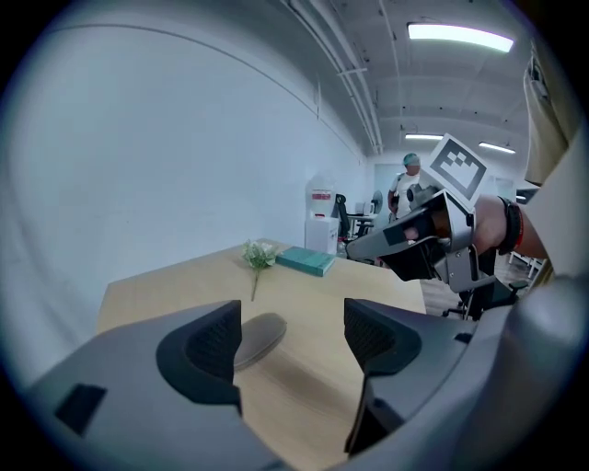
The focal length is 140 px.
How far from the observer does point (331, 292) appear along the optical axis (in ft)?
1.576

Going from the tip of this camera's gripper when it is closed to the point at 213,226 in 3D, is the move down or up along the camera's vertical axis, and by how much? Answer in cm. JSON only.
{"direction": "up", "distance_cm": 10.3}

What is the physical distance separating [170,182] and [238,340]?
2.800ft

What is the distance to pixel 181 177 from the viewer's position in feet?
1.983

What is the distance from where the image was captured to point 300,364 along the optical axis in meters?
0.237

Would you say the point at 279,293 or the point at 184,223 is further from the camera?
the point at 184,223

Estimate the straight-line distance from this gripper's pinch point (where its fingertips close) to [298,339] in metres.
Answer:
0.284

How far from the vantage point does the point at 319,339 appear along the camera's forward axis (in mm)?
299

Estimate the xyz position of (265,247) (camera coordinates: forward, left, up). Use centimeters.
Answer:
(64.5, 13.5, -6.3)

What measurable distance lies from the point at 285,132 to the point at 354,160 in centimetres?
260.2

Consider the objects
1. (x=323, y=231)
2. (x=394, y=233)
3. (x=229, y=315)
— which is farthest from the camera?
(x=323, y=231)

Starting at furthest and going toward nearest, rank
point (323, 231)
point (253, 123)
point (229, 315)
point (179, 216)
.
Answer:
point (323, 231) > point (253, 123) > point (179, 216) > point (229, 315)

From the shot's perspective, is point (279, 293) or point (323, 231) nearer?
point (279, 293)

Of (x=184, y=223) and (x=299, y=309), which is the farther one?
(x=184, y=223)

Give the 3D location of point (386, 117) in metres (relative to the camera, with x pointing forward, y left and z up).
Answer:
(2.963, -2.708, 3.480)

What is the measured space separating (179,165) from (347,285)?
100.9 cm

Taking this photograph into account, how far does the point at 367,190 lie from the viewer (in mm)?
4555

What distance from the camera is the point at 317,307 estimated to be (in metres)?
0.412

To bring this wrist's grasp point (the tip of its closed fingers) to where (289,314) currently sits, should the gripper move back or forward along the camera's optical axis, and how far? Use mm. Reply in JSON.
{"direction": "forward", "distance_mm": 276}

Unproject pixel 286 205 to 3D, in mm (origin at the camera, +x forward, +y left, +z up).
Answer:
(1330, 75, 281)

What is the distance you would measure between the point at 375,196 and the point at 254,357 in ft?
17.806

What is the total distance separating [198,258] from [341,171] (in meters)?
2.578

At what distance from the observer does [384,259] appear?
172 millimetres

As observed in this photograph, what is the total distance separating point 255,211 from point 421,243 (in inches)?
40.99

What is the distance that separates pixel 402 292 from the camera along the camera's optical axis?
439mm

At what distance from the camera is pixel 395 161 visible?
397.0 cm

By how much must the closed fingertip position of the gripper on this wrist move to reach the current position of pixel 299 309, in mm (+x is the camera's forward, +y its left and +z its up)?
(296, -8, -181)
